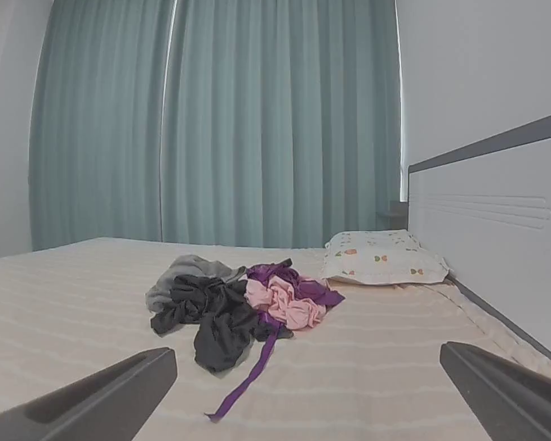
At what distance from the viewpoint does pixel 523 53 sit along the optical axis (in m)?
0.431

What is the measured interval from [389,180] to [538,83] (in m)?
1.451

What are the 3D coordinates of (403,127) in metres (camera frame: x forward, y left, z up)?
(1.681, -0.802, 0.587)

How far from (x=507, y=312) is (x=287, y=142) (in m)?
1.626

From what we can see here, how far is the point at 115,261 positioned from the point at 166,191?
97.8 centimetres

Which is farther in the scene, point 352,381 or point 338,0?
point 338,0

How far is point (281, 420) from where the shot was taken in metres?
0.358

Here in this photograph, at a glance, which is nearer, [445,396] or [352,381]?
[445,396]

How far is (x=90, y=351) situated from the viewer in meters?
0.512

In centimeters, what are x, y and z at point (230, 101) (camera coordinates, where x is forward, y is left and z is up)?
(195.7, 32.8, 83.3)

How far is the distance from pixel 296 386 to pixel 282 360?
8.0 centimetres

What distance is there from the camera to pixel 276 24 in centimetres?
183.6

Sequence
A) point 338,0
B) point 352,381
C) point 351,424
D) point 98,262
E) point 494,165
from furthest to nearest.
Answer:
point 338,0
point 98,262
point 494,165
point 352,381
point 351,424

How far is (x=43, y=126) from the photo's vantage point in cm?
234.3

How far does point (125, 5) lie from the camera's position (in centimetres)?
205.3

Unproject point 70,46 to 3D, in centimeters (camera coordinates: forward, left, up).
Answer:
(220.9, 200.0, 161.9)

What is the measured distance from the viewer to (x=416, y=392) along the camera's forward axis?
1.271 ft

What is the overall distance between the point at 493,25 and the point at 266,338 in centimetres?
93.9

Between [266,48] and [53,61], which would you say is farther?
[53,61]

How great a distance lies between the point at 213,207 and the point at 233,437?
181.2 cm

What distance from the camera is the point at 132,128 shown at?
213.6 centimetres

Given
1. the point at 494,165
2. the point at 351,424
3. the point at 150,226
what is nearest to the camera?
the point at 351,424

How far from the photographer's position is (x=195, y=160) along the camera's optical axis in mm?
2054
